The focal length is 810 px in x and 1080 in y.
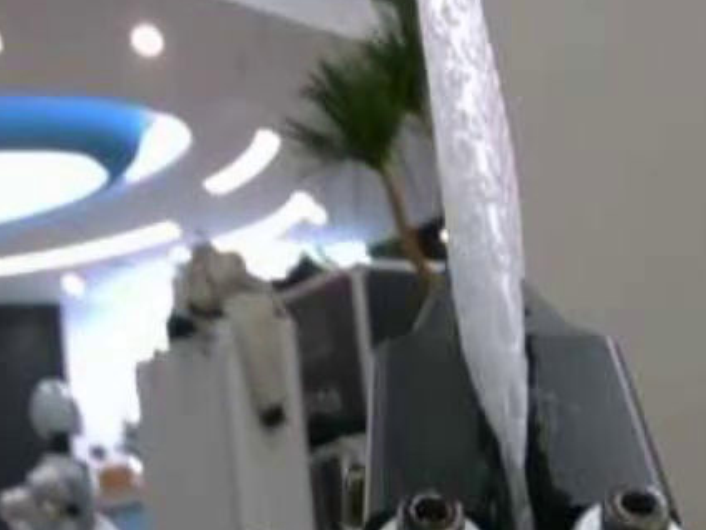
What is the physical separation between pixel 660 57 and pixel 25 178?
5487 mm

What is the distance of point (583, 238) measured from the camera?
226.4 cm

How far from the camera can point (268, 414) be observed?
7.896 feet

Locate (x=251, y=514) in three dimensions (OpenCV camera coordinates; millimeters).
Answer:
(-287, 542, 2341)

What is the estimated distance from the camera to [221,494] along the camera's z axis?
234.8 cm

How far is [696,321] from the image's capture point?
2013 mm

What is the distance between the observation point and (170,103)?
19.779 feet

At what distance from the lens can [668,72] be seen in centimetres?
208.3

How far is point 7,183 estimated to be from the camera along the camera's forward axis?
645.1cm

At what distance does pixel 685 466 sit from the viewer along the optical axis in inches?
79.40

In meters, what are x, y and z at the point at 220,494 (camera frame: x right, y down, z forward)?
(-0.378, 0.498, 2.348)

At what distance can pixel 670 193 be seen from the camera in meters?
2.071

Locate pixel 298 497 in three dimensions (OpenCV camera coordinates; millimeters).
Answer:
(-161, 536, 2477)
